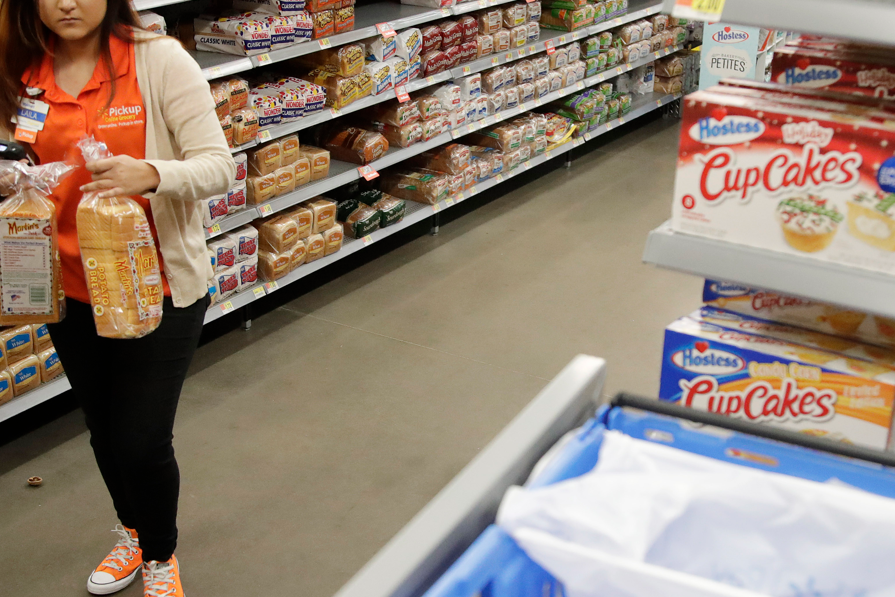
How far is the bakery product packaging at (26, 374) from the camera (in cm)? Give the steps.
Edges: (32, 353), (15, 396)
Real size ≈ 15.5 cm
Apparent size = sqrt((32 - 15)^2 + (396 - 353)^2) = 46 px
Focal length ≈ 990 px
Distance from the camera = focal length * real size / apparent size = 990 * 15.5 / 46 = 333.6 cm
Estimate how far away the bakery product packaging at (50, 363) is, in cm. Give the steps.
Edges: (43, 349), (55, 377)
Real size ≈ 10.6 cm
Apparent size = sqrt((55 - 43)^2 + (377 - 349)^2) = 30 px
Distance from the camera = focal length * real size / apparent size = 990 * 10.6 / 30 = 349.8 cm
